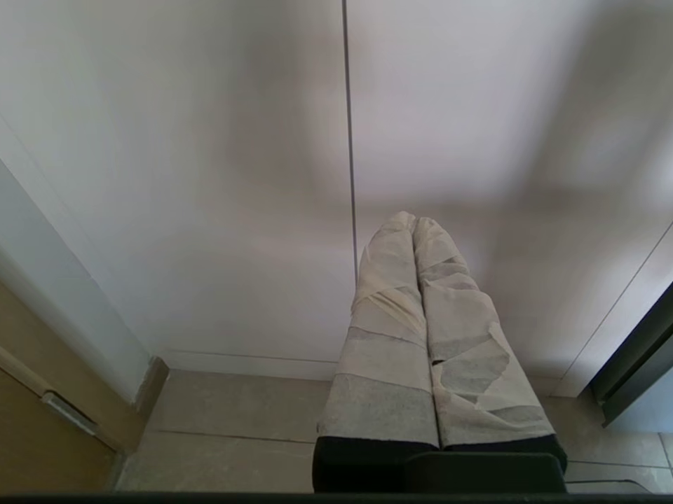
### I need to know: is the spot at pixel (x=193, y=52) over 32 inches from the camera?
no

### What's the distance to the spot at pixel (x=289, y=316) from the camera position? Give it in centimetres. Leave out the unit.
89.8

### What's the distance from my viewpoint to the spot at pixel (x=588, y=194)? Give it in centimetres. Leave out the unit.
57.7

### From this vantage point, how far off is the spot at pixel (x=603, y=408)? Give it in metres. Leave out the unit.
1.030

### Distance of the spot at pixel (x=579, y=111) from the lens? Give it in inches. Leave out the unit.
19.3

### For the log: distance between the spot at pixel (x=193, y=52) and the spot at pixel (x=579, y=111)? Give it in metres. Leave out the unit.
0.424

